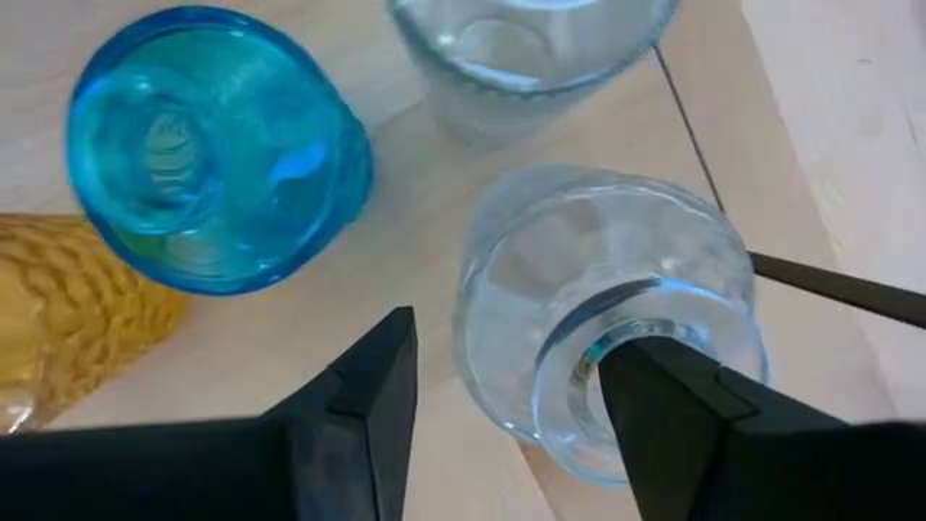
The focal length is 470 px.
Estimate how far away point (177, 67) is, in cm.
9.6
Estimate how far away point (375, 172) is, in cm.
19.3
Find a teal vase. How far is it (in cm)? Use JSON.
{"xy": [203, 145], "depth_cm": 9.9}
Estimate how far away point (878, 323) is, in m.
0.247
